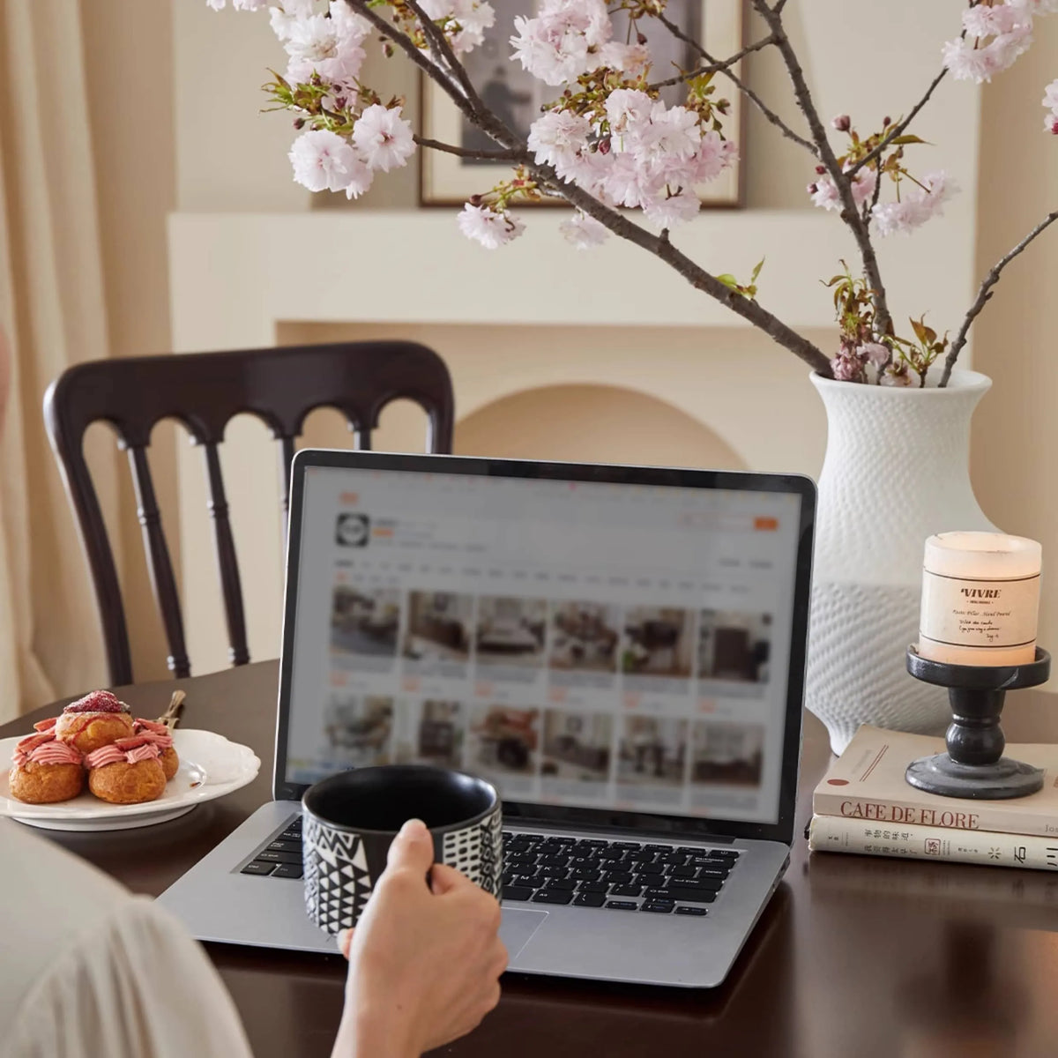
**Does the black ceramic mug at (377,819) measure less than 0.06 m from side to side? True or false?**
False

**Checking: how far is the black ceramic mug at (377,819) from my camera right now? A rough figure will do.**
1.2 m

**How wide should I open the fingers to get around the laptop at (546,693)? A rough figure will do.**
0.3 m

**Tell me if the white textured vase at (882,545) is wider than 0.2 m. True or false?**
False

**Please check if the lit candle at (979,599)'s width goes beyond 0.2 m. True or false?**
False

**Is the breadth of the black candle holder at (977,730) smaller than 0.2 m? True or false?**
True

